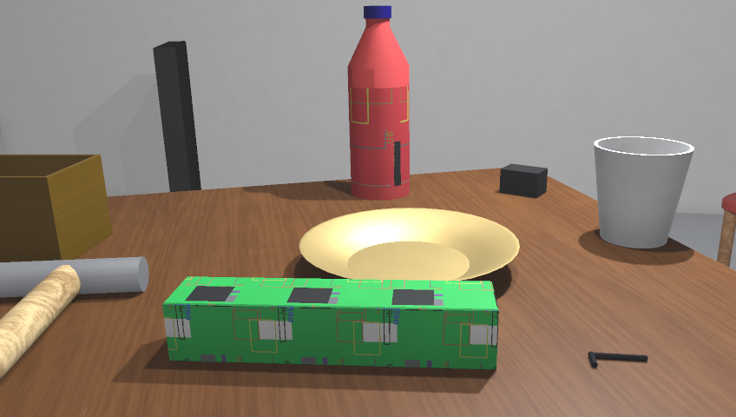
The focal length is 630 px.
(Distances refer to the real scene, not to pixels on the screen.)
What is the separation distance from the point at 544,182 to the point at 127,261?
45.6 cm

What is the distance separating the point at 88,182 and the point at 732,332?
527mm

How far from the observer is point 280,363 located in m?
0.381

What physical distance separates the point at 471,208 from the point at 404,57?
0.179m

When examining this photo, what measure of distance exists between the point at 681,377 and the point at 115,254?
17.96 inches

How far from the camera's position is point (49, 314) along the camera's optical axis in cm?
41.9

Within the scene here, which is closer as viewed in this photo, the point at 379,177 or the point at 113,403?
the point at 113,403

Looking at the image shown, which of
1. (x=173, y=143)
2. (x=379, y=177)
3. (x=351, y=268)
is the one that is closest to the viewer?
(x=351, y=268)

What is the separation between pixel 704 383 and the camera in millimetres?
352

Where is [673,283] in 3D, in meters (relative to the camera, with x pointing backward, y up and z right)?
(-0.479, -0.057, 0.232)

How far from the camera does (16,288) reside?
0.470 metres

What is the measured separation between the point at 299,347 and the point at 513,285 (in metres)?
0.187

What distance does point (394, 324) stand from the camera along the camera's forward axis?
36.6cm

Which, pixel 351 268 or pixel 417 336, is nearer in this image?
pixel 417 336

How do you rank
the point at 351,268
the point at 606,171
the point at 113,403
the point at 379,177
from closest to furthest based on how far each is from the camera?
the point at 113,403
the point at 351,268
the point at 606,171
the point at 379,177

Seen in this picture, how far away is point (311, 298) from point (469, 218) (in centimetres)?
23.5

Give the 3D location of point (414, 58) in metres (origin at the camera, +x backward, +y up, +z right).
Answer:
(-2.828, 0.671, 0.208)

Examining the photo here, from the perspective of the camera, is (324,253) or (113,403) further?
(324,253)

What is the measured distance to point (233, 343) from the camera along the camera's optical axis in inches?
14.93

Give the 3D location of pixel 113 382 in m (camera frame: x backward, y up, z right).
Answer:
(-0.366, -0.101, -0.148)

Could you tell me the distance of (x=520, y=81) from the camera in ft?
9.119

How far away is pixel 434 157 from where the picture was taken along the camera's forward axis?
2.946 m

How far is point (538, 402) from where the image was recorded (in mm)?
338
